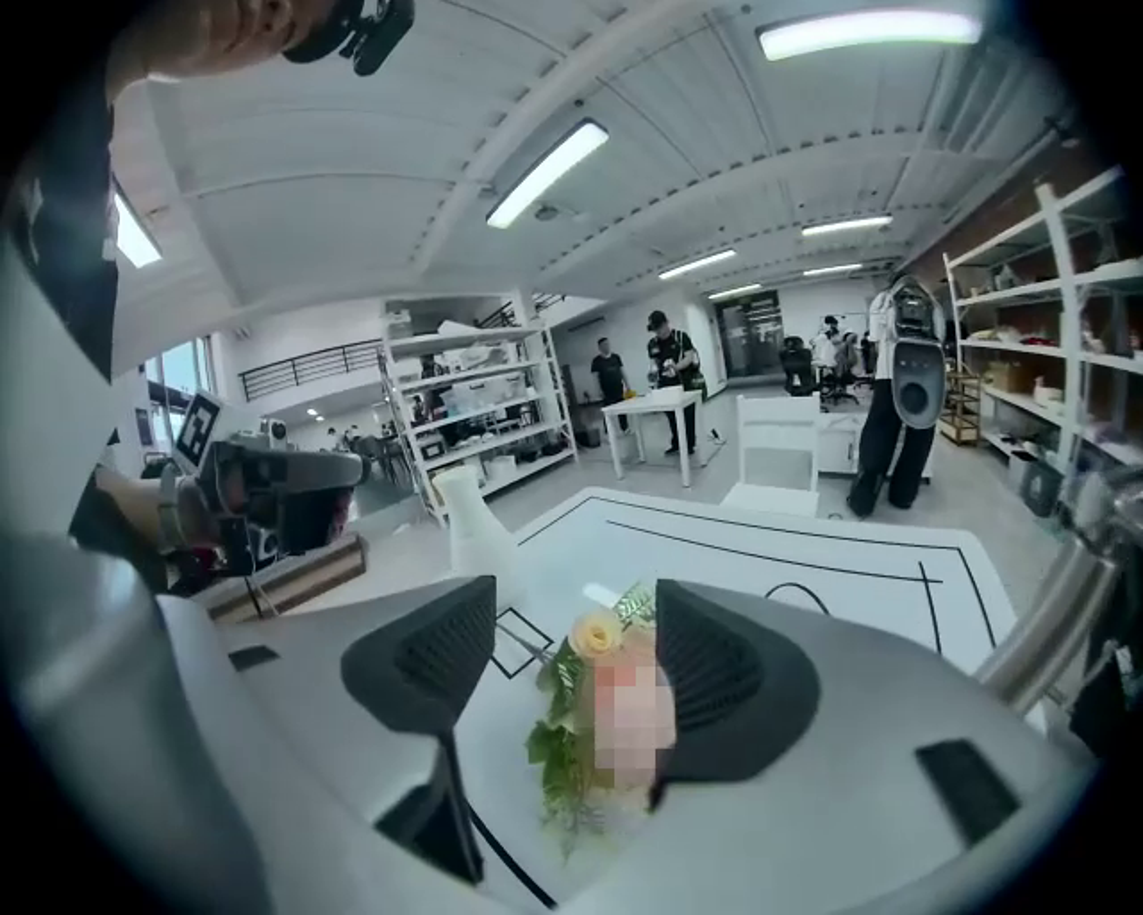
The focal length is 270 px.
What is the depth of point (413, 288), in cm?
266.8
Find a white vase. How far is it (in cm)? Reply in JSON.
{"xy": [483, 547], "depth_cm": 33.4}
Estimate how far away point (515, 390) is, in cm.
325.0
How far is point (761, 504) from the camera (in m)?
1.003
